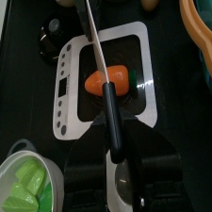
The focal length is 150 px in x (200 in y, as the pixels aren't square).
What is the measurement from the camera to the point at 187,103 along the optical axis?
0.819ft

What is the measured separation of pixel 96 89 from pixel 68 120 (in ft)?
0.226

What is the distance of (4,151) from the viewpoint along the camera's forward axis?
321mm

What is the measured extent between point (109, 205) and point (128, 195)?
0.110ft

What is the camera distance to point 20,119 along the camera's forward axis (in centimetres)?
33.3

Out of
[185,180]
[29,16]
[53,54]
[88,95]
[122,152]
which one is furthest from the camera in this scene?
[29,16]

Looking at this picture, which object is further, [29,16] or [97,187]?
[29,16]

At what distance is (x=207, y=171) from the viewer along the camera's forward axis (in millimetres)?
216

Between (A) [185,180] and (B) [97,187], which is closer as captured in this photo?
(B) [97,187]

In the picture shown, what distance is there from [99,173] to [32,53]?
0.384 metres

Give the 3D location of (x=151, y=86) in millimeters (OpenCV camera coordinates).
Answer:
(74, -24, 239)

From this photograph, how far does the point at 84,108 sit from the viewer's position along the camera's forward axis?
0.861 ft

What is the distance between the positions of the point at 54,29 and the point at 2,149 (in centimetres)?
22.7

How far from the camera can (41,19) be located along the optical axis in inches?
16.17

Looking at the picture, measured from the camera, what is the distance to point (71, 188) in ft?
0.237

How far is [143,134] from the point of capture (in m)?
0.095

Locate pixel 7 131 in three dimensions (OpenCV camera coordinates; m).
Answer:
(-0.217, 0.042, 0.332)
